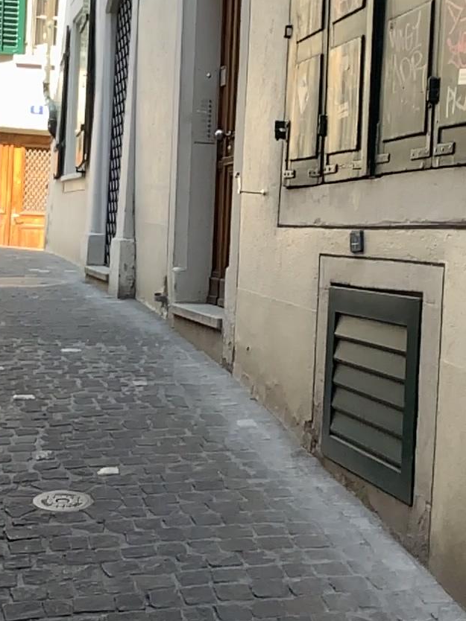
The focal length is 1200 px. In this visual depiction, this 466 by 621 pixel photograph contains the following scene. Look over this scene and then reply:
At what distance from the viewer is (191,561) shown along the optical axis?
3.45 metres

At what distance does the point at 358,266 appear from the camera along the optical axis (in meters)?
4.08

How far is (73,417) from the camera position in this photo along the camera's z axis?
15.9 feet

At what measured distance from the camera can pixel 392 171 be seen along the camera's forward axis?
12.5ft

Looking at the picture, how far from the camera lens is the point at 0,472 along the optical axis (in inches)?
164

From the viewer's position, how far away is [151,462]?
432cm

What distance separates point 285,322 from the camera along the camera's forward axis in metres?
4.91

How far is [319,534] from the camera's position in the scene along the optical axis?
3.69 meters
